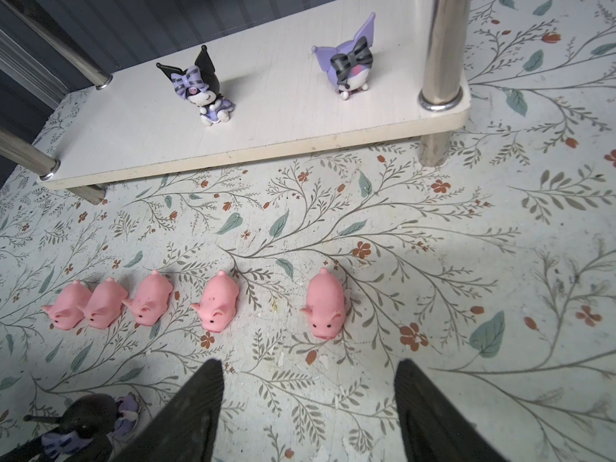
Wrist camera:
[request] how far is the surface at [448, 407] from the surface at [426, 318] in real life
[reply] 5.4 inches.
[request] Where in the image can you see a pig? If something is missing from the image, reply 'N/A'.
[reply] [325, 304]
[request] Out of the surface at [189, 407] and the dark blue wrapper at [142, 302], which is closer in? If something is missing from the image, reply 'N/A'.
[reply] N/A
